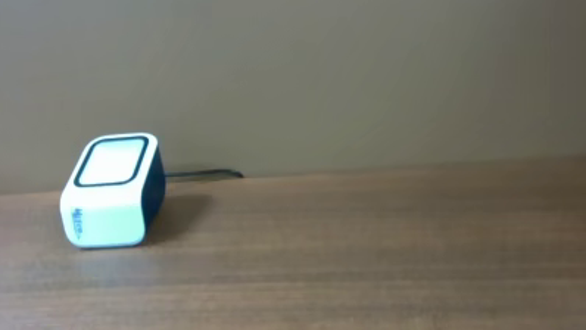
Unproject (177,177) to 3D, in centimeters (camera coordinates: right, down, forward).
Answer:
(-15.7, 1.8, 65.6)

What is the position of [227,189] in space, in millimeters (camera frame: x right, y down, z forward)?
(-84, 32, 618)

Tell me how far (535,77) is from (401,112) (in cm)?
16.0

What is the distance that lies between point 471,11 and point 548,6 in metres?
0.083

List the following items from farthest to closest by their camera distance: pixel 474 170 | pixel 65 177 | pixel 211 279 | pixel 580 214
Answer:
pixel 65 177
pixel 474 170
pixel 580 214
pixel 211 279

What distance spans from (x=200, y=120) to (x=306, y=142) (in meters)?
0.139

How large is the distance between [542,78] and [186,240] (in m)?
0.451

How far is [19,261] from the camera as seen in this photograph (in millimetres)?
508

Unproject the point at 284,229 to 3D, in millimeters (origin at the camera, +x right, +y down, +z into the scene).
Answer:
(-8, 69, 511)

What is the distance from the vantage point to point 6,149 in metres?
0.660

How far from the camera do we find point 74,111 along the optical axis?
0.628m

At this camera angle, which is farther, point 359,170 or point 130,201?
point 359,170

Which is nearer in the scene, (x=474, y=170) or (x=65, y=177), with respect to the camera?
(x=474, y=170)

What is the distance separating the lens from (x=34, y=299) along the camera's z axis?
43.9 cm

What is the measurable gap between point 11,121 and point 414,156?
534mm

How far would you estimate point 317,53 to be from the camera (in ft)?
1.875

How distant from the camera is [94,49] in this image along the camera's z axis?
59.1 centimetres

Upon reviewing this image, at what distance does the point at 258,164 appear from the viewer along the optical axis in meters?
0.639

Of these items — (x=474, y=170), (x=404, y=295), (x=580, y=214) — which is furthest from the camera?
(x=474, y=170)

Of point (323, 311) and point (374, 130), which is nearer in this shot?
point (323, 311)

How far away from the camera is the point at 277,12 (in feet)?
1.820

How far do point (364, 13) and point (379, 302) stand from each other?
327 millimetres

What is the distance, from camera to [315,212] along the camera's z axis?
1.756ft
